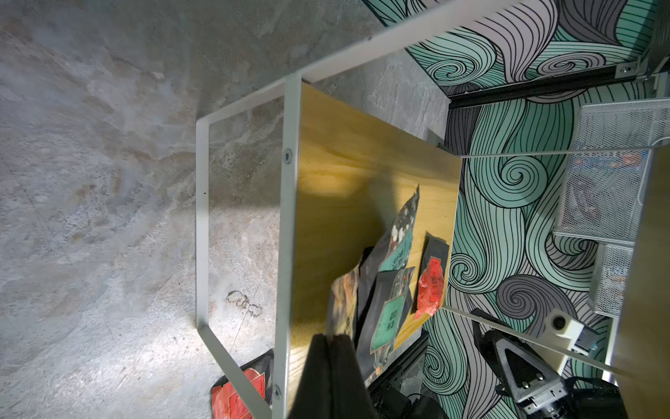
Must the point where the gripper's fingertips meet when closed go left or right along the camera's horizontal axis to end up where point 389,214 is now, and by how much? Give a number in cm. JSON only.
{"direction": "right", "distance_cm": 4.9}

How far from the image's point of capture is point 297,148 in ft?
0.394

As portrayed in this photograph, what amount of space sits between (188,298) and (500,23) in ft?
2.209

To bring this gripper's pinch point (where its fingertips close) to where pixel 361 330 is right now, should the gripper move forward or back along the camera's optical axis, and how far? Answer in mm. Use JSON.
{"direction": "forward", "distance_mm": 58}

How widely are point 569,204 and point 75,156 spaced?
814 millimetres

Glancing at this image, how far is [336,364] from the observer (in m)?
0.076

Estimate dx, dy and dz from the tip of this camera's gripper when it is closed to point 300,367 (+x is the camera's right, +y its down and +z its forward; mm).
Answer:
(-18, 36, 46)

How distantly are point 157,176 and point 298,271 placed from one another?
0.172 metres

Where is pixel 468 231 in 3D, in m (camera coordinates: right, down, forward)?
(0.440, 0.053, 0.747)

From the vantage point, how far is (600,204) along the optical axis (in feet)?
1.641

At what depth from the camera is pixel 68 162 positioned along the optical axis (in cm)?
17.2

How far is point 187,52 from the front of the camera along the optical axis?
0.713ft

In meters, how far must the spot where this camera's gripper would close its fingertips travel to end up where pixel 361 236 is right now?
0.086

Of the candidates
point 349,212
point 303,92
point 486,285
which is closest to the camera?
point 303,92

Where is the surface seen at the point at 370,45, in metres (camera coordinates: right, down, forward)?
(0.015, -0.059, 0.088)

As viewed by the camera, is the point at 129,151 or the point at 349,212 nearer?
the point at 349,212

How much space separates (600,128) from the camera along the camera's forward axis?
500 mm

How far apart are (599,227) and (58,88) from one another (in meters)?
0.844

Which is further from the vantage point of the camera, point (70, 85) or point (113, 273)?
point (113, 273)

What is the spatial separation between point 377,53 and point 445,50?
1.957 feet

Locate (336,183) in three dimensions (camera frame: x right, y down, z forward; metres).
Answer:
(0.004, -0.017, 0.145)

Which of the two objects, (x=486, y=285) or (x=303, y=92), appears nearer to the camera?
(x=303, y=92)

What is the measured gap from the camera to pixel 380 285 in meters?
0.164

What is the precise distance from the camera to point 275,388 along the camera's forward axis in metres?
0.138

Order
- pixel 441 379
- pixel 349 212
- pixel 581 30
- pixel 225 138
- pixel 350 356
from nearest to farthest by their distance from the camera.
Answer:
pixel 350 356
pixel 349 212
pixel 225 138
pixel 581 30
pixel 441 379

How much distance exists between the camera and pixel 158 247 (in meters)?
0.218

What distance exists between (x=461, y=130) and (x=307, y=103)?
2.611ft
